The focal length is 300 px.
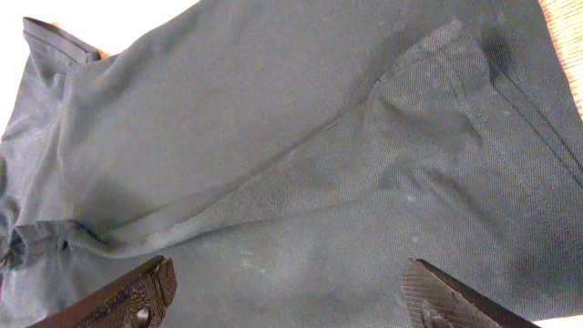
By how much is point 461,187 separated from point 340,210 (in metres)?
0.073

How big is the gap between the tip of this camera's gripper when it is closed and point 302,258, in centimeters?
11.6

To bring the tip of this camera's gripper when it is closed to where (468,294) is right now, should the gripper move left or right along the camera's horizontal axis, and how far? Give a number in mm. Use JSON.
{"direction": "right", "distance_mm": 42}

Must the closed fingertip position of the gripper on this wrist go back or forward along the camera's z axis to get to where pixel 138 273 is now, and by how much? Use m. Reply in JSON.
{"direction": "back", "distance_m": 0.018}

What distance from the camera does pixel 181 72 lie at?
26.9 centimetres

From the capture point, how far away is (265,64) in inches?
9.13

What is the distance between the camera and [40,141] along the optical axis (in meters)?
0.359

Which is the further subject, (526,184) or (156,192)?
(156,192)

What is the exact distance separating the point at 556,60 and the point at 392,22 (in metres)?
0.092

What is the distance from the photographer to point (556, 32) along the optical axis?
158 mm

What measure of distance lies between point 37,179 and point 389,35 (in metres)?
0.415

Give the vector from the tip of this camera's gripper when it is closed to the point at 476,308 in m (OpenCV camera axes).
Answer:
(0.040, -0.004, -0.033)

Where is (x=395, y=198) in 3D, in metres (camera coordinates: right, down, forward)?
(0.067, 0.022, 0.184)

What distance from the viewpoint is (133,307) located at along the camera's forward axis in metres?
0.072

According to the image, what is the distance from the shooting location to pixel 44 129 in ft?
1.172

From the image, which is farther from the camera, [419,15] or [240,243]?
[240,243]

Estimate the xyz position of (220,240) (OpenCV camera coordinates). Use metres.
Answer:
(-0.054, 0.062, 0.235)

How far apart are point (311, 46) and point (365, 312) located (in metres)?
0.185

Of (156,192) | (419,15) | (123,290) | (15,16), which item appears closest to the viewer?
(123,290)

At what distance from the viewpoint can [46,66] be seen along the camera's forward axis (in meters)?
0.366

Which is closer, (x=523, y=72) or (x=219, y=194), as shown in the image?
(x=523, y=72)

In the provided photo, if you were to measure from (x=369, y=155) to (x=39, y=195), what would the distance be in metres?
0.385

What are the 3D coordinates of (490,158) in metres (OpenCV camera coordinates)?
(0.114, -0.003, 0.165)

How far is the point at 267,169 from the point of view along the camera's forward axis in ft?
0.733

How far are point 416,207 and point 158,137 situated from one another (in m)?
0.226

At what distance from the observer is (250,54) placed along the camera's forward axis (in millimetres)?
239

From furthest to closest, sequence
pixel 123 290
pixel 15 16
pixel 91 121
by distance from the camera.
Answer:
pixel 15 16 → pixel 91 121 → pixel 123 290
